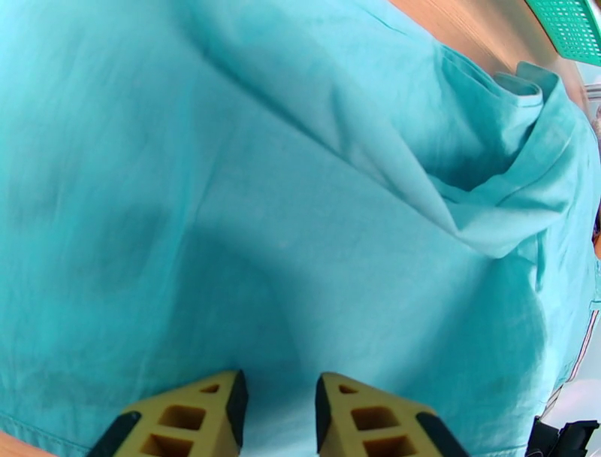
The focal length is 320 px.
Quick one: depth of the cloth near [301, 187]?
~3.7 inches
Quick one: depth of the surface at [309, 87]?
~3.6 inches
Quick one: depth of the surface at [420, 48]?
~4.4 inches
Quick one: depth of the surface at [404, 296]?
~4.5 inches
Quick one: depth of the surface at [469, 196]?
~4.8 inches
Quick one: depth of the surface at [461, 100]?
~4.8 inches
